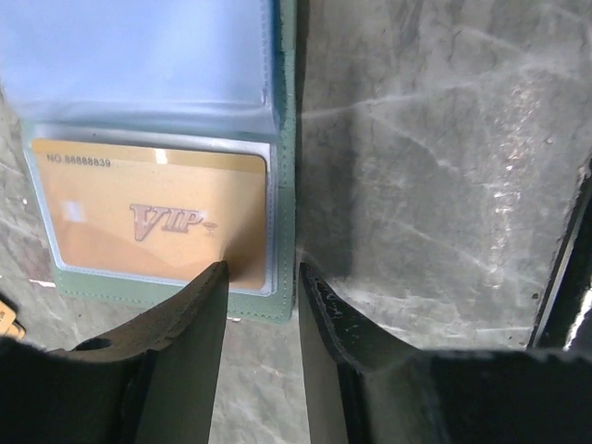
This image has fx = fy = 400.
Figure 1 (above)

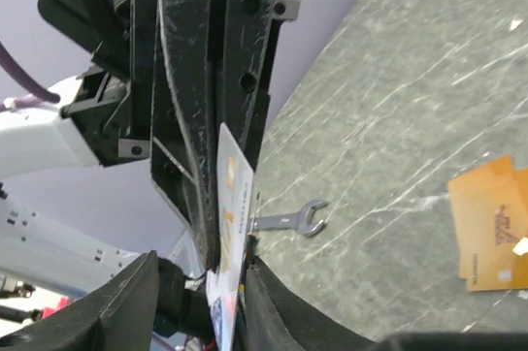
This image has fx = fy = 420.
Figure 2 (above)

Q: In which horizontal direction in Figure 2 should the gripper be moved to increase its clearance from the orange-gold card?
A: left
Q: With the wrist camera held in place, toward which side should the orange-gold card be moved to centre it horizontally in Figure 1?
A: right
